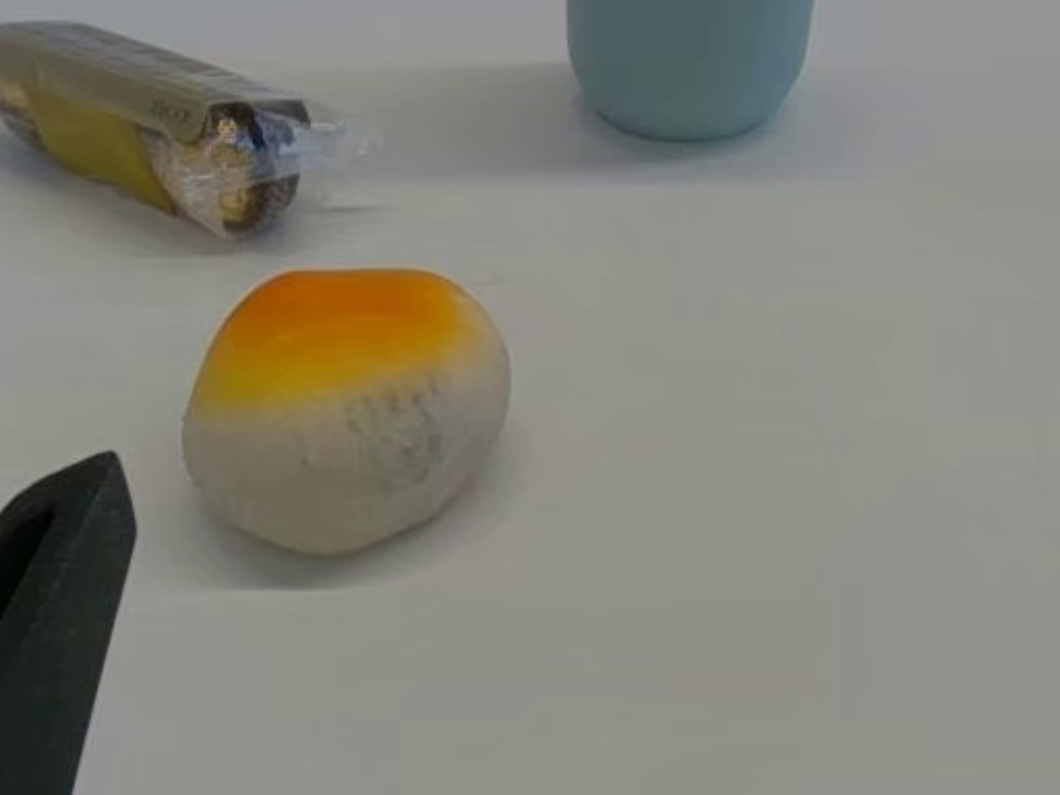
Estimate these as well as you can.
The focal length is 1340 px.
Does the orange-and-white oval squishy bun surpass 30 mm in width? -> yes
